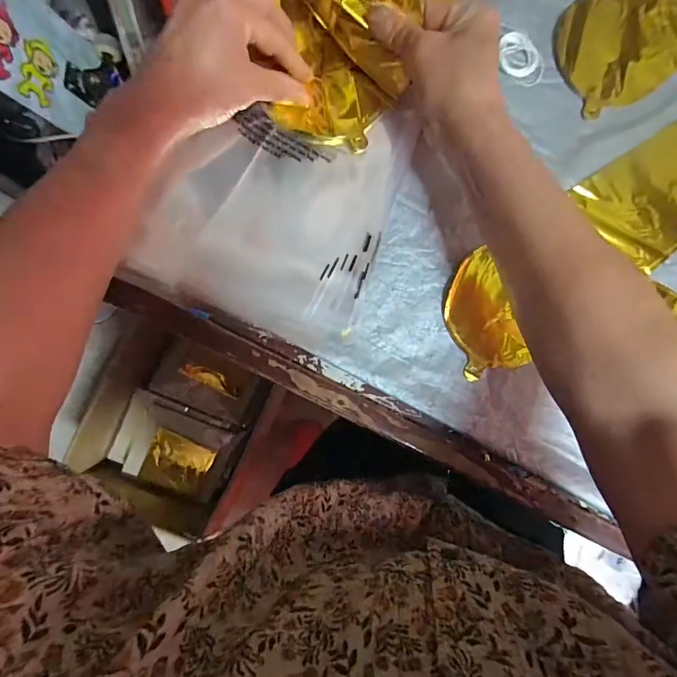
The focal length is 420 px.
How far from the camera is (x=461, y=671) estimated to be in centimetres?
21.0

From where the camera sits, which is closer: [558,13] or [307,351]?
[307,351]

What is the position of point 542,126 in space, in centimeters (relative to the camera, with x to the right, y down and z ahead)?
(18.9, -19.7, 38.8)

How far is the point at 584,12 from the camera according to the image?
396 millimetres

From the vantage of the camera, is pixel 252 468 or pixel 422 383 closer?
pixel 422 383

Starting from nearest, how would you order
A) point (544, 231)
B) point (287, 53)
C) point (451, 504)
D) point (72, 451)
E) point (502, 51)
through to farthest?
point (544, 231) < point (287, 53) < point (502, 51) < point (451, 504) < point (72, 451)

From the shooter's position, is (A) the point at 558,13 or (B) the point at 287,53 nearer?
(B) the point at 287,53

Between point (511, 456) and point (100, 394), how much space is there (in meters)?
0.740

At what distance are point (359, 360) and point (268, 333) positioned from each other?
3.15 inches

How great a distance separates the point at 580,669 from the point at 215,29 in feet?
1.393

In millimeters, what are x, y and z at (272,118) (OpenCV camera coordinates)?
(-56, -187, 354)

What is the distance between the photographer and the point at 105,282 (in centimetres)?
29.0

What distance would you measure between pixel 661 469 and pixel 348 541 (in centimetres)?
22.8

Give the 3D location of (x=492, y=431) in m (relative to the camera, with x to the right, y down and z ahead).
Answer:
(0.132, 0.080, 0.358)

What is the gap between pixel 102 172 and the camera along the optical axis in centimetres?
25.8

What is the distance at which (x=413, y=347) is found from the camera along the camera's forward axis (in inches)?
14.23

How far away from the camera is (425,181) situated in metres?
0.369

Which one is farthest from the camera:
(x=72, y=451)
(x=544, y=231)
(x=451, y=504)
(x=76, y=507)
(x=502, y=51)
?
(x=72, y=451)

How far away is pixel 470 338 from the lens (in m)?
0.370

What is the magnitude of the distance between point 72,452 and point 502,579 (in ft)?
2.484

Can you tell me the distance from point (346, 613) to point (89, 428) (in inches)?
28.60

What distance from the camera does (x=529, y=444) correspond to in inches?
14.31

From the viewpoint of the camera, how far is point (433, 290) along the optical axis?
367mm
